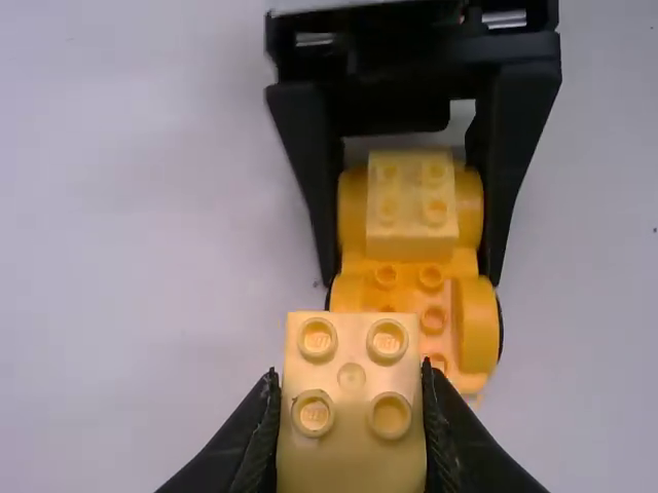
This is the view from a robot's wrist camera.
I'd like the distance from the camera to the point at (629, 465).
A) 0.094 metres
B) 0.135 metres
B)
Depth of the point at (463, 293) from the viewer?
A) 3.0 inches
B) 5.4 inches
B)
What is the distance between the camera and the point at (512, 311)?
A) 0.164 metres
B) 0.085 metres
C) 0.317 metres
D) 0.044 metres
A)
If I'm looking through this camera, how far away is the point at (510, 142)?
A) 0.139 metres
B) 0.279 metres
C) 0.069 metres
A)
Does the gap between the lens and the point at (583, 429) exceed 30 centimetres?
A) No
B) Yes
A)
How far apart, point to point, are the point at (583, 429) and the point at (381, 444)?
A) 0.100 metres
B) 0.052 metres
A)
